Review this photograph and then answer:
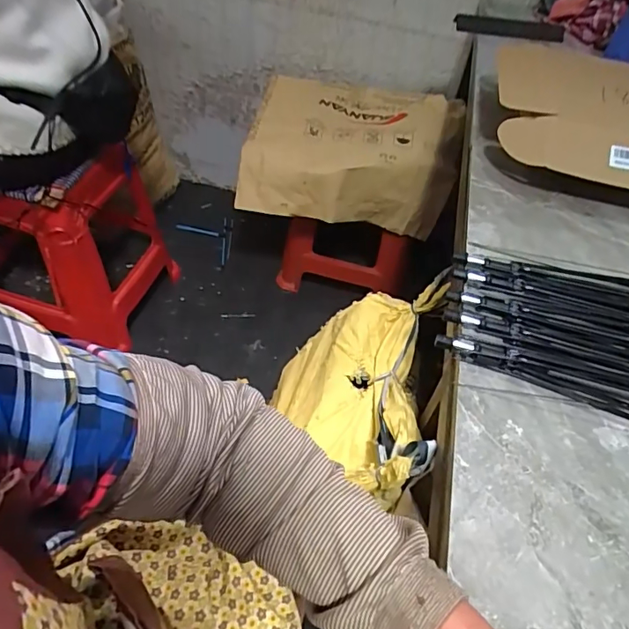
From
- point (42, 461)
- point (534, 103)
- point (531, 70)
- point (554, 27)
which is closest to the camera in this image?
point (42, 461)

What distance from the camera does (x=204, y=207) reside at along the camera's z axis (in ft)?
5.528

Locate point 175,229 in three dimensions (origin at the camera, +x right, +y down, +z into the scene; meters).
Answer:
(-0.453, -0.280, 1.619)

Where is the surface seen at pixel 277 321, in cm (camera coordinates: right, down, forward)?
(-10.7, 1.8, 141.9)

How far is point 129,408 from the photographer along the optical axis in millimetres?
257

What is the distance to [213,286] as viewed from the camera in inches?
58.20

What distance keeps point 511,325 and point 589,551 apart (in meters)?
0.213

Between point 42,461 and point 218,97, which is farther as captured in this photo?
point 218,97

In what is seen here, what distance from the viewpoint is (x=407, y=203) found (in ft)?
4.023

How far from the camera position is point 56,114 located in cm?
84.8

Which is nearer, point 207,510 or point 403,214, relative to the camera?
point 207,510

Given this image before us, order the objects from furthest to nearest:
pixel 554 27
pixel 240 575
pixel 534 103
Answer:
pixel 554 27 → pixel 534 103 → pixel 240 575

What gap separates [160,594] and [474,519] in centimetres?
30.5

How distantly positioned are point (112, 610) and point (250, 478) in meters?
0.221

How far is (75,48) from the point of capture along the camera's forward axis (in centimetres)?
80.1

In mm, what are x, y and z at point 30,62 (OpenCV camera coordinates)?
(-440, -390, 769)

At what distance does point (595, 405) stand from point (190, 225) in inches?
55.52

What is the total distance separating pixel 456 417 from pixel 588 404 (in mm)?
135

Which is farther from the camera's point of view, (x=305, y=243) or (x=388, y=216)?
(x=305, y=243)

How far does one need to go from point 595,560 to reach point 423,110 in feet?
3.725

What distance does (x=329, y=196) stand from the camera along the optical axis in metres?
1.176

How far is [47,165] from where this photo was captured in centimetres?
91.2

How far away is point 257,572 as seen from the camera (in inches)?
20.77
